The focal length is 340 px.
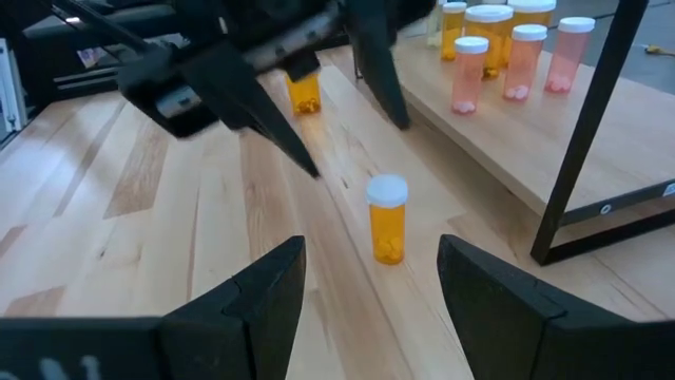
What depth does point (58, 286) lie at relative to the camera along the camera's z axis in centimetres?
26.1

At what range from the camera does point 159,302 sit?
24.0 centimetres

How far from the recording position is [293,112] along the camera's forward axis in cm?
46.4

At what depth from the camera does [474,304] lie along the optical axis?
0.268 feet

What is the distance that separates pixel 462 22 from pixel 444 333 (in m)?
0.347

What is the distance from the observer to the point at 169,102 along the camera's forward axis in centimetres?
19.4

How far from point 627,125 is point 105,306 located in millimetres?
420

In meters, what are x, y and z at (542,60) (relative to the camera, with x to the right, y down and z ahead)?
(0.224, -0.148, 0.381)

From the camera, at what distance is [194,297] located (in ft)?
0.786

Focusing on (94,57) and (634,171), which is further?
(94,57)

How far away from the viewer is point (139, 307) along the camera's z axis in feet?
0.779

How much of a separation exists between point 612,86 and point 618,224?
0.423ft

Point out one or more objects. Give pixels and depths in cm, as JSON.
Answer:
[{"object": "white cap", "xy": [387, 191], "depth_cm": 21.4}]

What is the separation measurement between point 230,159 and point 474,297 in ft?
1.130

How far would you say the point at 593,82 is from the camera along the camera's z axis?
15.7 cm

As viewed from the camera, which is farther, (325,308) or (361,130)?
(361,130)

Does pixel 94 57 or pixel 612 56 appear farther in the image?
pixel 94 57

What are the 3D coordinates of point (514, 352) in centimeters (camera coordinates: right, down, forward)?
(3.4, 3.1, 6.6)
